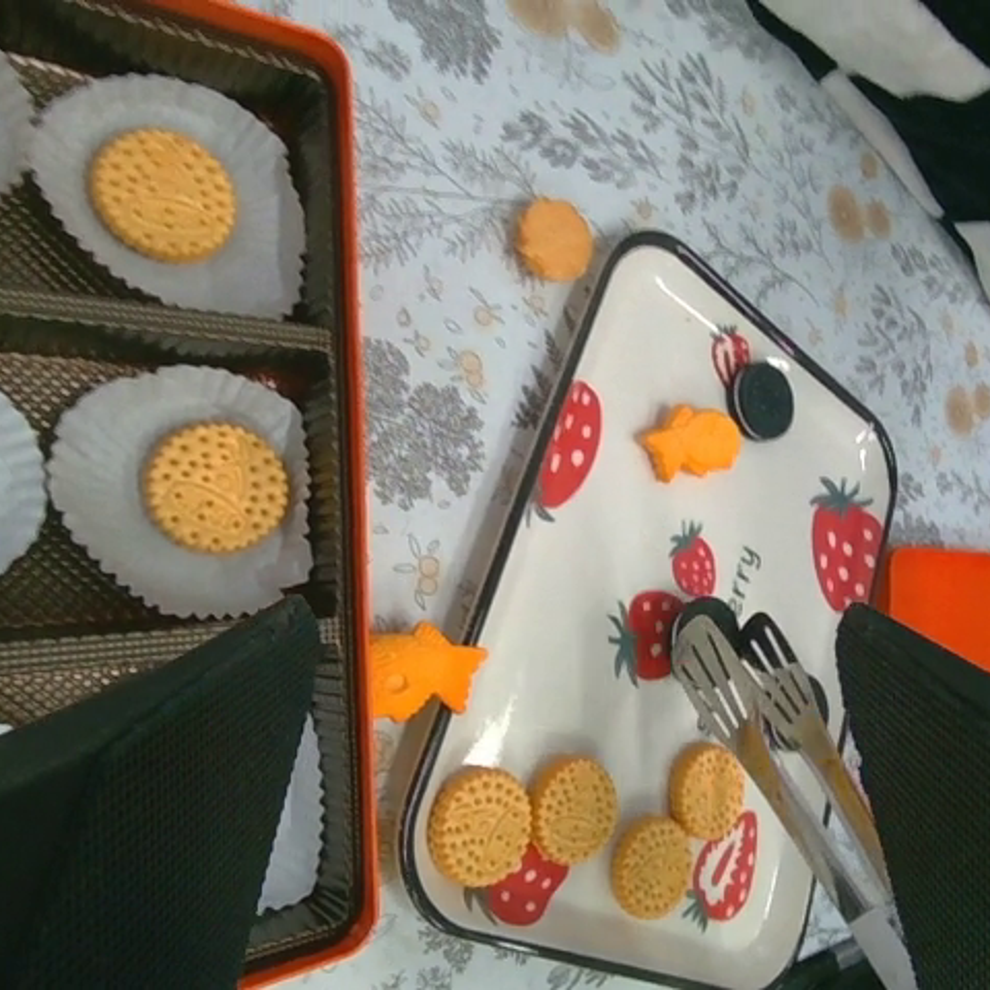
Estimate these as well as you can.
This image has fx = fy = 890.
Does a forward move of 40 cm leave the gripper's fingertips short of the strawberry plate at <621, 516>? no
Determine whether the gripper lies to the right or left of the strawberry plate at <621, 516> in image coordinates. left
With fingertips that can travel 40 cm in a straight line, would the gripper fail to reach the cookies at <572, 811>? no
